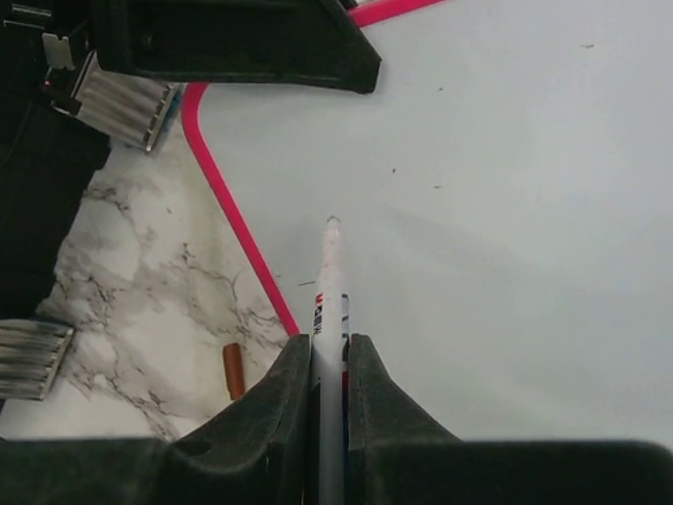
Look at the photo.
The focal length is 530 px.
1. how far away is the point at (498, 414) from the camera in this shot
28.0 centimetres
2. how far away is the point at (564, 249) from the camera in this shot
21.3 centimetres
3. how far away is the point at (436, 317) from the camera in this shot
24.4 centimetres
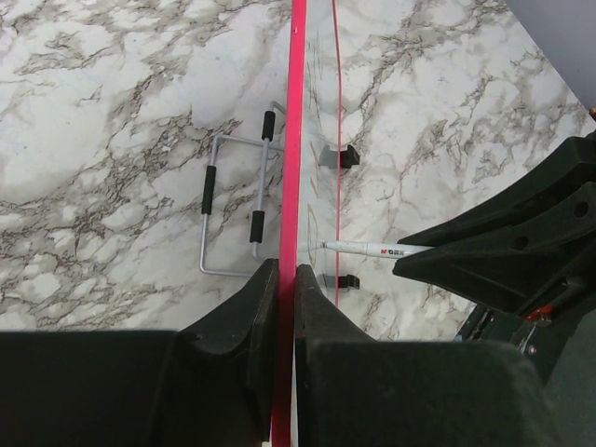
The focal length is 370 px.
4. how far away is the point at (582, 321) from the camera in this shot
54.9 centimetres
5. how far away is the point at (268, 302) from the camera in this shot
10.1 centimetres
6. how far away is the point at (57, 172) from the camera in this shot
34.4 centimetres
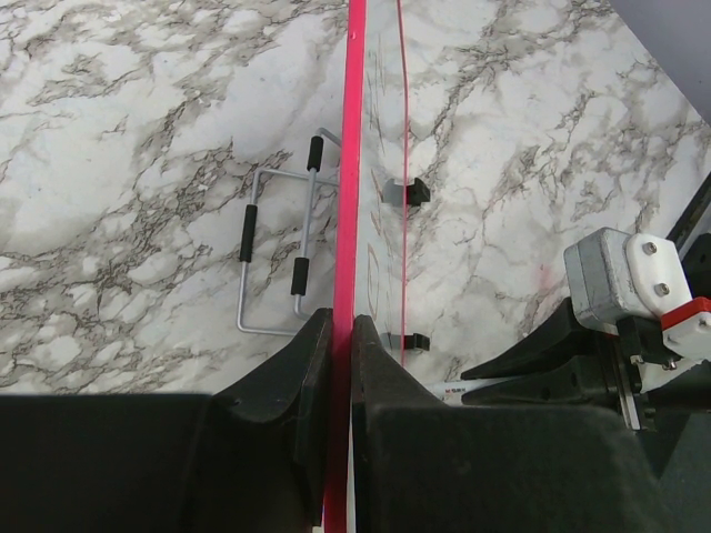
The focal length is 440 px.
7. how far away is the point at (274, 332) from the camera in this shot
38.0 centimetres
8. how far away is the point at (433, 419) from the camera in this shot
3.4 centimetres
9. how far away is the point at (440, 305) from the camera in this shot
44.1 centimetres
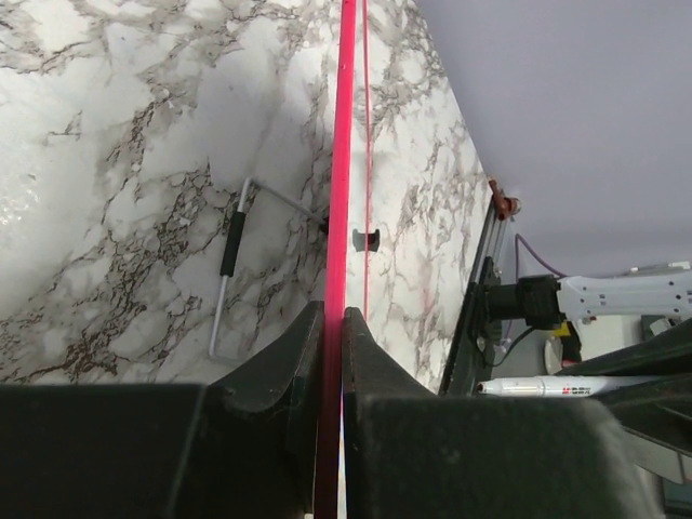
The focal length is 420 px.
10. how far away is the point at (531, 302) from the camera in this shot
69.2 centimetres
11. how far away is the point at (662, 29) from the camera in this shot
66.0 centimetres
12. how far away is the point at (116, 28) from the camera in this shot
28.0 centimetres
